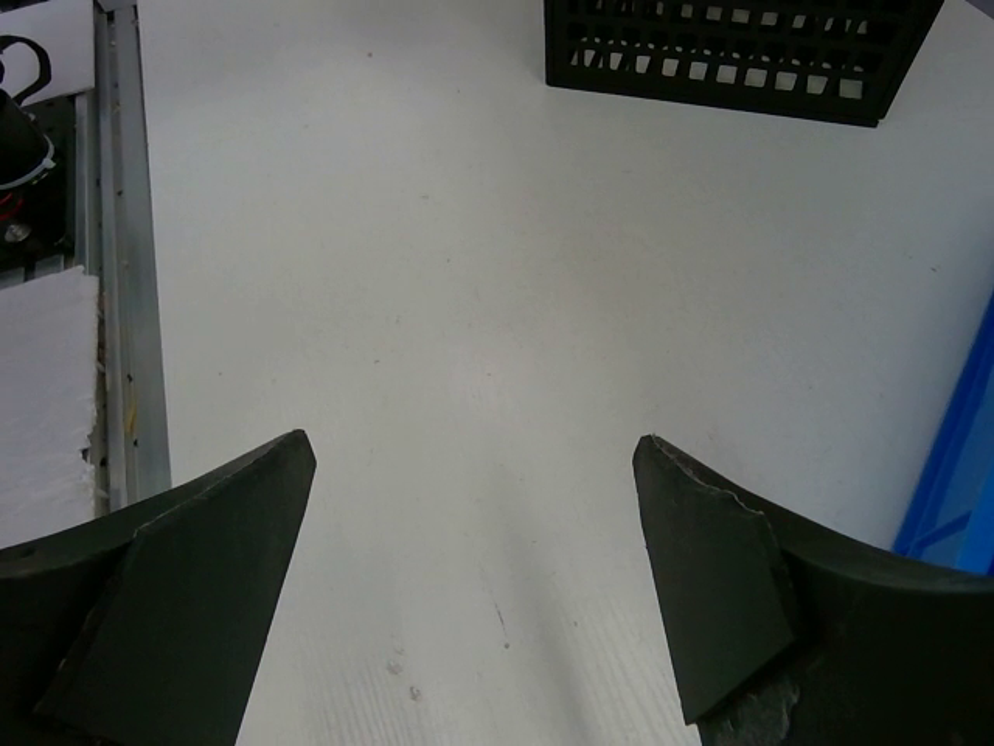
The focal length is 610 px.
Which way is the blue tray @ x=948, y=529 from the fingertips, left or right, and how far?
A: 198 millimeters right B: 198 millimeters left
A: 198 millimeters right

The blue tray — how far ahead of the fingertips along the approach axis?
A: 6 millimeters B: 33 millimeters C: 18 millimeters D: 10 millimeters
B: 33 millimeters

